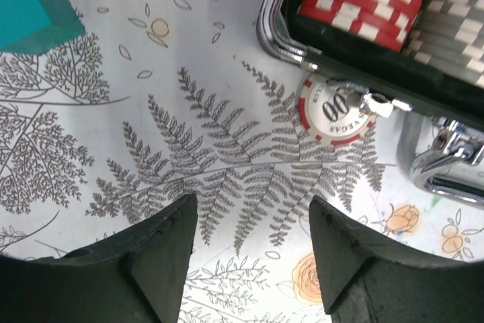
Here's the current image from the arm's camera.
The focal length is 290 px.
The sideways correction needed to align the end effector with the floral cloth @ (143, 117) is 5.1 cm to the left.
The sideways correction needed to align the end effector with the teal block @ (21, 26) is 8.0 cm to the left.
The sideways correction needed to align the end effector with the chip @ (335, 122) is 4.2 cm to the right.
